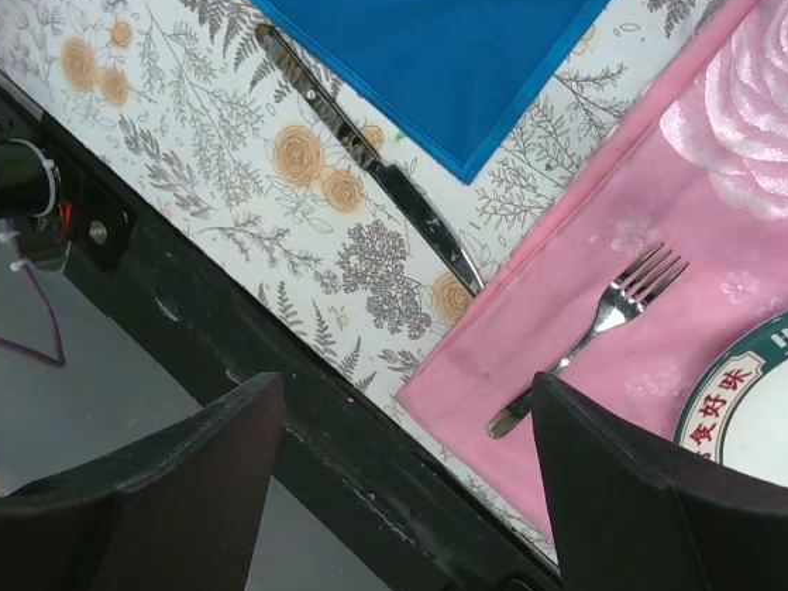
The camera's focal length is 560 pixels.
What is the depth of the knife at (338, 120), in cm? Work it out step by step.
Real size ≈ 21.7 cm
Edge pixels: (256, 27), (483, 284)
Size in pixels = √((483 − 256)² + (284 − 27)²) = 343 px
Distance = focal length × real size ÷ size in pixels = 560 × 21.7 ÷ 343 = 35.4 cm
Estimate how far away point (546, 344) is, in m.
0.330
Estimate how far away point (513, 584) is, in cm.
39.9
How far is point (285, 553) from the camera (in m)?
0.498
